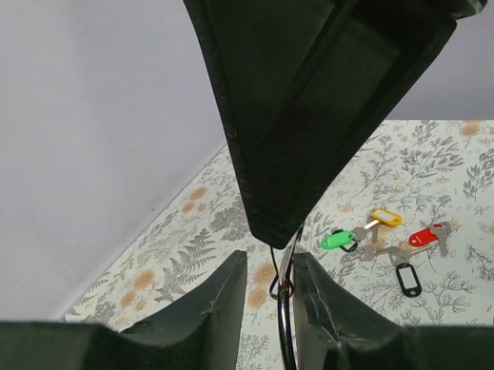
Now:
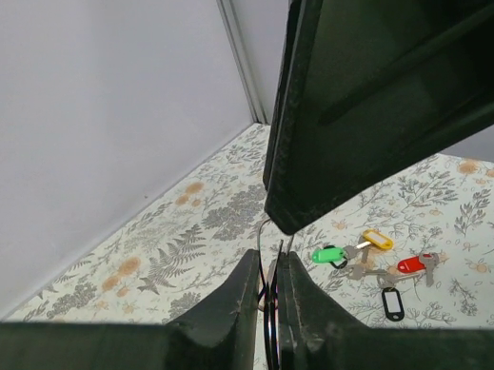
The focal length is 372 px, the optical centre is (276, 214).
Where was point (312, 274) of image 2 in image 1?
[324, 262]
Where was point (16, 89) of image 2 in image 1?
[9, 123]
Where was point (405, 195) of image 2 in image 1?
[408, 167]
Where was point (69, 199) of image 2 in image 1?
[77, 222]
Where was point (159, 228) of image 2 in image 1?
[169, 238]
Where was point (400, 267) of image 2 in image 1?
[411, 241]
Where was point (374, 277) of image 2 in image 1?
[386, 255]
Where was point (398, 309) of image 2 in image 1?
[414, 284]
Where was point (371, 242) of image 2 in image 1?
[379, 220]
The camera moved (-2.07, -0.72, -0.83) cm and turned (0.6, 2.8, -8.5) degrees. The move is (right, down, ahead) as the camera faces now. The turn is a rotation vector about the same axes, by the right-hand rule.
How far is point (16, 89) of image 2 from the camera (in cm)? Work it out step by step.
Same point in image 1: (9, 123)
Lens distortion: small
With the camera's turn undone = (9, 123) rotated by (-0.6, -2.8, 8.5) degrees = (-2, 83)
Parallax in x = -2 - 16 = -18 px
Pixels from centre = -2 - 276 = -278 px
Depth = (focal length · move right - pixels from centre · move ahead) / parallax = (372 · (-2.07) - (-278) · (-0.83)) / (-18) = (-770.04 - 230.74) / (-18) = -1000.78 / (-18) = 55.6 cm
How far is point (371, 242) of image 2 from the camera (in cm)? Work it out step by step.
Same point in image 1: (379, 220)
Lens distortion: small
With the camera's turn undone = (379, 220) rotated by (-0.6, -2.8, 8.5) degrees = (358, 237)
Parallax in x = 358 - 371 = -13 px
Pixels from centre = 358 - 276 = 82 px
Depth = (focal length · move right - pixels from centre · move ahead) / parallax = (372 · (-2.07) - 82 · (-0.83)) / (-13) = (-770.04 - (-68.06)) / (-13) = -701.98 / (-13) = 54.0 cm
